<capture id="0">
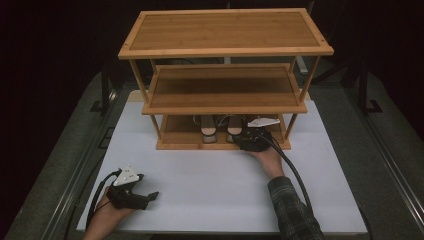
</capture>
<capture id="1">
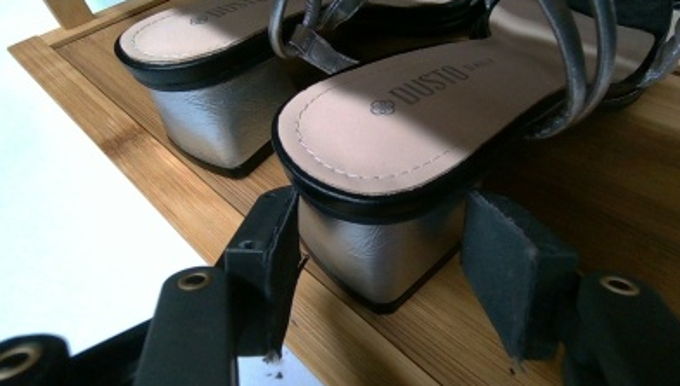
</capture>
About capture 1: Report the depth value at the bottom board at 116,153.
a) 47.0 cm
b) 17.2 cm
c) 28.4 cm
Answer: b
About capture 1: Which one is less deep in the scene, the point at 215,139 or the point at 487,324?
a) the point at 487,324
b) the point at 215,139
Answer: a
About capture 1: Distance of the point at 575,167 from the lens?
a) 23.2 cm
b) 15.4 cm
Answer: b
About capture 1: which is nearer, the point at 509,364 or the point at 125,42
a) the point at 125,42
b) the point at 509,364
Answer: b
